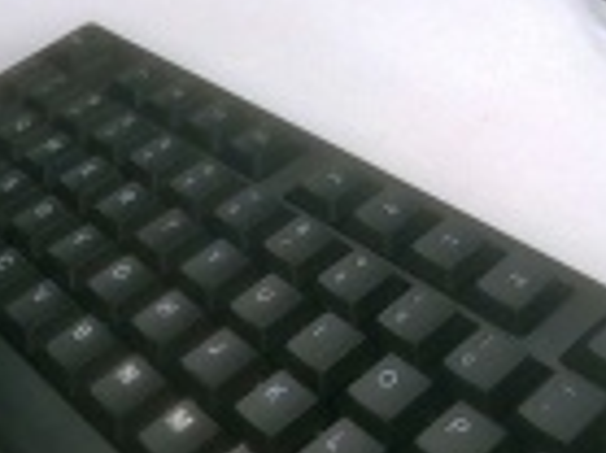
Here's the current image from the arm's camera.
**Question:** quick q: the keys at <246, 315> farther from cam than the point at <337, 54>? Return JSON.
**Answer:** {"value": false}

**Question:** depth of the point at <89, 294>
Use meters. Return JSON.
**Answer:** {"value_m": 0.231}

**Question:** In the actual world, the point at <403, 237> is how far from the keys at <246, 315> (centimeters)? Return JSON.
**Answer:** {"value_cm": 4.4}

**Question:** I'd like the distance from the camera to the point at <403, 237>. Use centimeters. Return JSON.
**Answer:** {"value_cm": 23.6}

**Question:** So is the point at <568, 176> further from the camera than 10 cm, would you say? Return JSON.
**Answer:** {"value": true}

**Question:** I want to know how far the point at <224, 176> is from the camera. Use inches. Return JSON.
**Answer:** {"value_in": 10.1}

